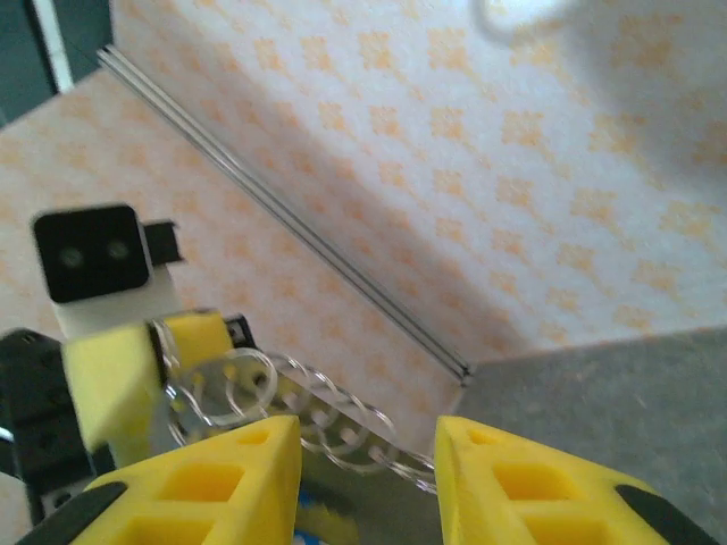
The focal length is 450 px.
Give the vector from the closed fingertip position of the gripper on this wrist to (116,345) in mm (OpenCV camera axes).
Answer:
(-72, -13, 33)

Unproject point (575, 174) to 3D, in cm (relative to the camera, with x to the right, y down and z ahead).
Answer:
(23.6, -10.7, 50.2)

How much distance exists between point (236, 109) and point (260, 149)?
0.079 meters

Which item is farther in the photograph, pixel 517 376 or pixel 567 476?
pixel 517 376

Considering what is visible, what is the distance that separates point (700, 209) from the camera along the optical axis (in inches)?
17.82

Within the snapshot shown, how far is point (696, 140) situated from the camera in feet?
1.343

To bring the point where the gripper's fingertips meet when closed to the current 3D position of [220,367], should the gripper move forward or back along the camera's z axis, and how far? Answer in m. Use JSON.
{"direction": "forward", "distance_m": 0.036}

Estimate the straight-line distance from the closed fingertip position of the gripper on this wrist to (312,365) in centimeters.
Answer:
78.0

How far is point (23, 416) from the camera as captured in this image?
0.550 ft

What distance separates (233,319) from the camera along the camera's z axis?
0.227 m

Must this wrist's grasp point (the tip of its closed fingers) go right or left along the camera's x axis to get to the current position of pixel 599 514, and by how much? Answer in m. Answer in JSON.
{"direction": "right", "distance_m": 0.030}

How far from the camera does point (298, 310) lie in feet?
2.840

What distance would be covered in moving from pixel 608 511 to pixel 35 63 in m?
3.325

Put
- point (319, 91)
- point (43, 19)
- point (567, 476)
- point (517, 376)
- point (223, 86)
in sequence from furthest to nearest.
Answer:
point (43, 19), point (517, 376), point (223, 86), point (319, 91), point (567, 476)

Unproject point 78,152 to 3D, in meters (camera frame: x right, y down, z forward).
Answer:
(-0.504, -0.202, 0.766)

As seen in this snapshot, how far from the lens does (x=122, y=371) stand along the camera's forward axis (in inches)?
4.90

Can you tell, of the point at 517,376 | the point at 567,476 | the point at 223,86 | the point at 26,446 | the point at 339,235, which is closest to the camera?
the point at 567,476

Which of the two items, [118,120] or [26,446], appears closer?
[26,446]

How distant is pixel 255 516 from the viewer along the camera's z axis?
0.197ft

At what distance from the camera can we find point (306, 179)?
801 mm

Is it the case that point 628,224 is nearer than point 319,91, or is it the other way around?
point 628,224

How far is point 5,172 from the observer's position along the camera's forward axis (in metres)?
0.712

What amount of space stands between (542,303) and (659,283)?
0.580ft

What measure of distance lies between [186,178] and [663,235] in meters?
0.768

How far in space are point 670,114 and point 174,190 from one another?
762 millimetres

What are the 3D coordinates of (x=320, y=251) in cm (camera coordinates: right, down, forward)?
(-9.5, -3.5, 89.9)

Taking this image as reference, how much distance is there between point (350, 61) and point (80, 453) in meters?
0.518
